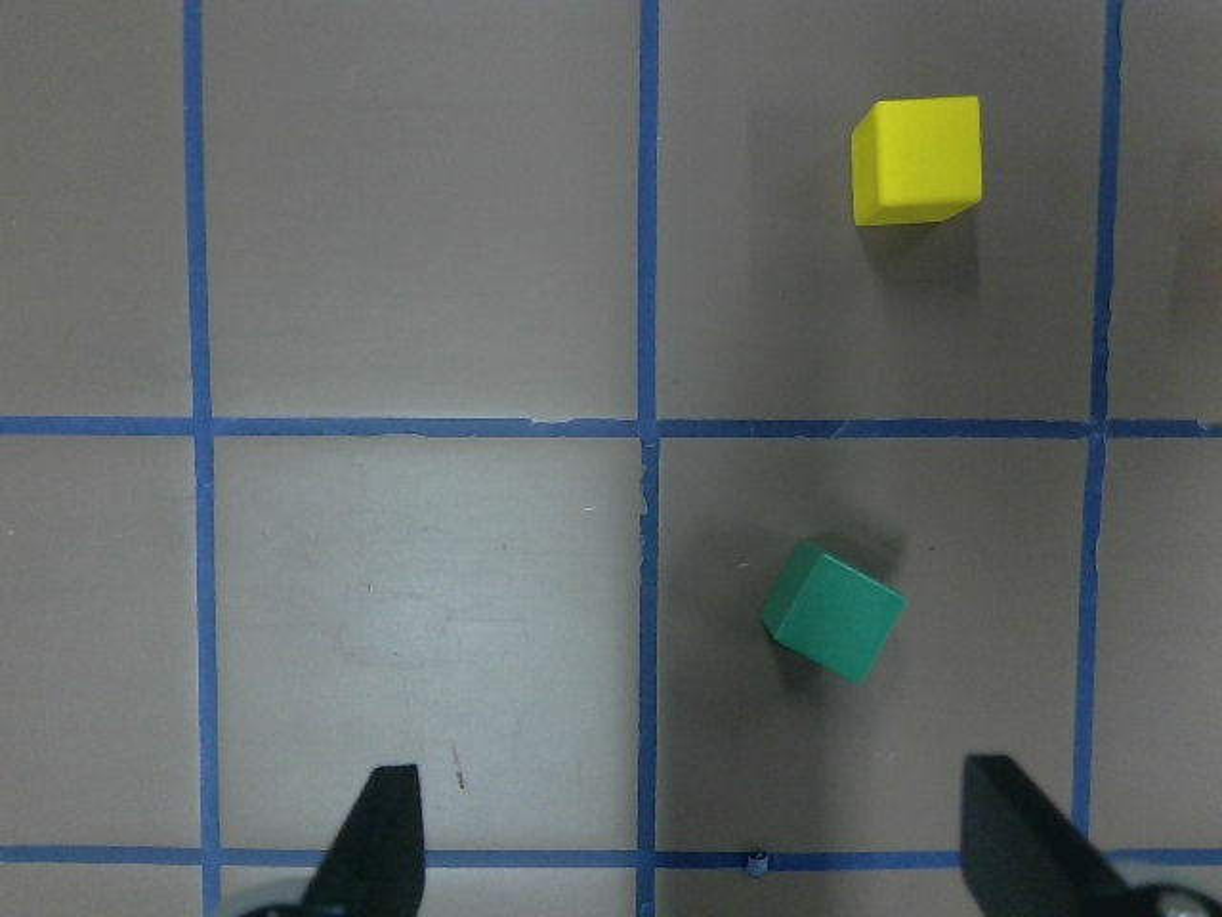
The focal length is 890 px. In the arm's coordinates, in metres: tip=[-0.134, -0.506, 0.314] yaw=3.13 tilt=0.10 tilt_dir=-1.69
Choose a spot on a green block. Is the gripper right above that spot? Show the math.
Green block: pixel (829, 612)
Spot straight below the gripper: (638, 559)
Gap right in the picture: about 0.090 m
Gap up in the picture: about -0.021 m
Picture right, in the arm's axes = (cos(yaw), sin(yaw)) = (cos(3.13), sin(3.13)) = (-1.000, 0.012)
Picture up, in the arm's axes = (-sin(yaw), cos(yaw)) = (-0.012, -1.000)
Move = gap right * picture right + gap up * picture up = 0.090 * (-1.000, 0.012) + (-0.021) * (-0.012, -1.000) = (-0.090, 0.022) m
Goal = tip + move = (-0.134, -0.506) + (-0.090, 0.022) = (-0.224, -0.484) m
Distance to move = sqrt((-0.090)^2 + 0.022^2) = 0.093 m
Lined up (within 0.02 m)? 0.093 >= 0.02, so no
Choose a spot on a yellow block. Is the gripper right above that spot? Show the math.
Yellow block: pixel (919, 161)
Spot straight below the gripper: (638, 559)
Gap right in the picture: about 0.135 m
Gap up in the picture: about 0.193 m
Picture right, in the arm's axes = (cos(yaw), sin(yaw)) = (cos(3.13), sin(3.13)) = (-1.000, 0.012)
Picture up, in the arm's axes = (-sin(yaw), cos(yaw)) = (-0.012, -1.000)
Move = gap right * picture right + gap up * picture up = 0.135 * (-1.000, 0.012) + 0.193 * (-0.012, -1.000) = (-0.137, -0.191) m
Goal = tip + move = (-0.134, -0.506) + (-0.137, -0.191) = (-0.271, -0.697) m
Distance to move = sqrt((-0.137)^2 + (-0.191)^2) = 0.235 m
Lined up (within 0.02 m)? 0.235 >= 0.02, so no
